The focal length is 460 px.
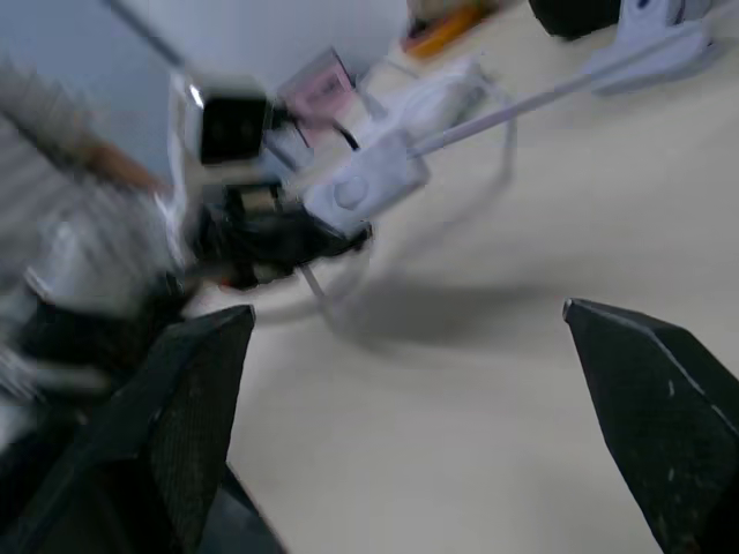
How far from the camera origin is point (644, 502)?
0.238 feet

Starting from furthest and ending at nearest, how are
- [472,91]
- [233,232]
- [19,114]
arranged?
[19,114] → [472,91] → [233,232]

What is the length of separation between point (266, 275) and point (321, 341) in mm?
101

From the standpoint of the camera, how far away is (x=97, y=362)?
28.8cm

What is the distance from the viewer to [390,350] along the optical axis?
28.1cm

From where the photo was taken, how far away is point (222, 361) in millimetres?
81

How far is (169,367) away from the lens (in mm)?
67

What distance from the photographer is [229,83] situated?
22.8cm

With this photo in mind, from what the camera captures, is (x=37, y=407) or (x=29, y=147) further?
(x=29, y=147)

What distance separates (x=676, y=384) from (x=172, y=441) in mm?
72

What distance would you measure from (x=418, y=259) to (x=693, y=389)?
0.264 m

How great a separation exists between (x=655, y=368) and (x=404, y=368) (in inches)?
7.73

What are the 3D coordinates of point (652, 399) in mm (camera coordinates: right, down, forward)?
(46, 19, 71)

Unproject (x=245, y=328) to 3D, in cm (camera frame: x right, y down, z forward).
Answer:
(-2.5, 1.1, 9.5)

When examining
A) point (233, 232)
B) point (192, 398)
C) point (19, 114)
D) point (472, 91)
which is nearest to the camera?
point (192, 398)

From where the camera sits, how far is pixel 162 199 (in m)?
0.298

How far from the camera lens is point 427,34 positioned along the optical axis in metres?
0.704

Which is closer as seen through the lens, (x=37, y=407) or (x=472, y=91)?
(x=37, y=407)

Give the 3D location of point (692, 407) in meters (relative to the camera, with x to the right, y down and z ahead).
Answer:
(0.046, 0.018, 0.063)

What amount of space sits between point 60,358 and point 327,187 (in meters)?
0.202

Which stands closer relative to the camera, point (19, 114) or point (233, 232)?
point (233, 232)

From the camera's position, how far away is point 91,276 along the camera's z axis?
278 mm

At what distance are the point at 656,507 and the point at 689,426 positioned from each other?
1.7cm
